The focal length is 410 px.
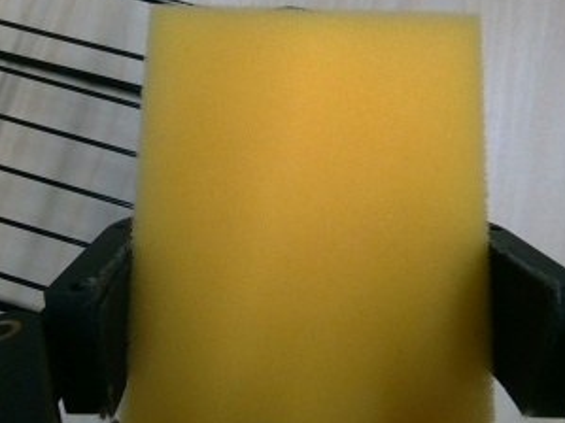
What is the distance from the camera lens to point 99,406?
2.69 inches

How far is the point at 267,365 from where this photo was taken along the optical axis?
7.2 cm

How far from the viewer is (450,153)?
78mm

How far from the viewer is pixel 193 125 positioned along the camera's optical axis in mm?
73

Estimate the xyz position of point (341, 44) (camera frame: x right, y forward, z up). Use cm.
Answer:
(1.1, 7.5, 3.0)

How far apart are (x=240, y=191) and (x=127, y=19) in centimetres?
15.3

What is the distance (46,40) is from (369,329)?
19.1 cm

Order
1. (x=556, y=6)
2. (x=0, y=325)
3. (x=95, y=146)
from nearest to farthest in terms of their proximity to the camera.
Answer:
(x=0, y=325) < (x=95, y=146) < (x=556, y=6)

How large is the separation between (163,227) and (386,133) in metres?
0.044

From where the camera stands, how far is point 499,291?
7.9 cm

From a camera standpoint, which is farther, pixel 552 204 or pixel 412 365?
pixel 552 204

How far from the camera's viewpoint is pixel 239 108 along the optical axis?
0.073 meters

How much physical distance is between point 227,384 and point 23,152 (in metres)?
0.154

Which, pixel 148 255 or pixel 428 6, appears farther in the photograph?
pixel 428 6

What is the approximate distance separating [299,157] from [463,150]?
3.1 cm

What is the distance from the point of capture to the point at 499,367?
7.9cm

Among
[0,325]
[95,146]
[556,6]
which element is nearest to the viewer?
[0,325]

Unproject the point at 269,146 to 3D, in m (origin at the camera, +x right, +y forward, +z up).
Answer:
(-0.002, 0.073, 0.012)

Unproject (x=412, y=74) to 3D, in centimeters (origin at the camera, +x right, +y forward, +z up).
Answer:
(2.4, 7.7, 2.5)

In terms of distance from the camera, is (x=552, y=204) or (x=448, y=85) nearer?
(x=448, y=85)

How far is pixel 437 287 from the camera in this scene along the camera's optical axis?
2.98 inches

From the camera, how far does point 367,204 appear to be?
7.5 centimetres
